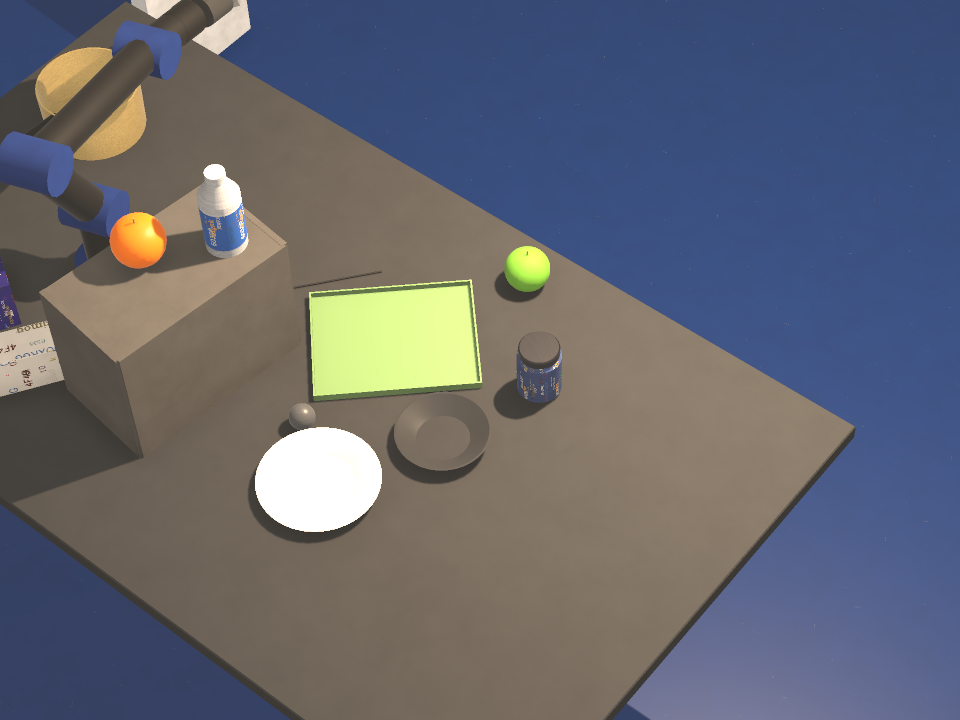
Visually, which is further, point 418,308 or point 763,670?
point 763,670

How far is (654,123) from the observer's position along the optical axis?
4.708 meters

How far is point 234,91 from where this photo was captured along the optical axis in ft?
11.791

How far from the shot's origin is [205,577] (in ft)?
9.833

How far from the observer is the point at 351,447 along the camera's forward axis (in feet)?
10.219

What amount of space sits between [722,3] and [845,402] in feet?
3.849

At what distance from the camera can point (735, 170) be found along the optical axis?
4615mm

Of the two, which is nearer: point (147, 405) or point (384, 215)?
point (147, 405)

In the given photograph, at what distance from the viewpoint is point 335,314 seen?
328.3 cm

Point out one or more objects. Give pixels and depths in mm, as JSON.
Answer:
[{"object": "tray", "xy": [394, 340], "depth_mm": 3249}, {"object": "ball", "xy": [302, 416], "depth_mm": 3123}]

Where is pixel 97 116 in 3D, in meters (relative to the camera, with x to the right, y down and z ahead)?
(-0.562, -0.358, 3.128)

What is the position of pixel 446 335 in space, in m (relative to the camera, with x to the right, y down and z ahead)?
(-0.051, -0.037, 3.252)

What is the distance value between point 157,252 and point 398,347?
1.384 feet

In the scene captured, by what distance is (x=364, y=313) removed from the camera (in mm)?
3283

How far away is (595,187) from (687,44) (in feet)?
1.615

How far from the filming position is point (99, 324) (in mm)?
2991

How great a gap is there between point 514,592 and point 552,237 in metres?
1.650

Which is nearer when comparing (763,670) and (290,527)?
(290,527)
